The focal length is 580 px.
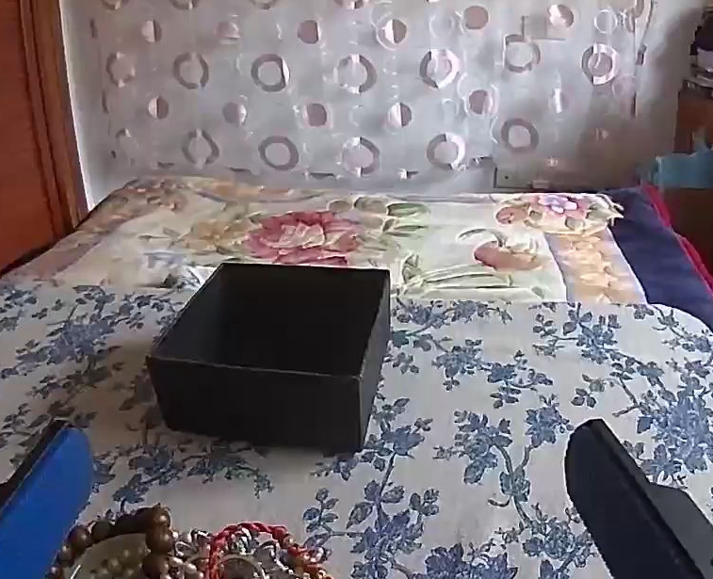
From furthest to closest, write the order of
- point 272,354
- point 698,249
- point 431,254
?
point 698,249, point 431,254, point 272,354

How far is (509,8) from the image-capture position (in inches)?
74.75

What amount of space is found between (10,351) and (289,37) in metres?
1.894

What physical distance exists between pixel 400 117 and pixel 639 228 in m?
1.129

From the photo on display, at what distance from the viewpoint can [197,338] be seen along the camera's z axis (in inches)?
15.20

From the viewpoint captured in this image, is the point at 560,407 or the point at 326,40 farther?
the point at 326,40

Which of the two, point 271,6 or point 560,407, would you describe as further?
point 271,6

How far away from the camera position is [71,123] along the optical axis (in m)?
2.218

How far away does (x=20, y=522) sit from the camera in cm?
7.6

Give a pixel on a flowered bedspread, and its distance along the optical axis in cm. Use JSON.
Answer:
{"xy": [381, 234], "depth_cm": 132.6}

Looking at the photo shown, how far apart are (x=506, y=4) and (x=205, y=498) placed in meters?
2.068

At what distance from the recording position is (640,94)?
6.449ft

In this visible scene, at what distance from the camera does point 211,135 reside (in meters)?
2.244

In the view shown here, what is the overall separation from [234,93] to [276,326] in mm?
1943

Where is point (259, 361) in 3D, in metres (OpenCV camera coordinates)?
(-0.070, 0.052, 0.418)

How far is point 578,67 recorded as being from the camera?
6.391 ft

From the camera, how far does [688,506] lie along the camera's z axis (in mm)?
76

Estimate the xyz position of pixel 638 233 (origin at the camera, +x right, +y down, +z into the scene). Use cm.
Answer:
(66.9, -12.6, 125.9)
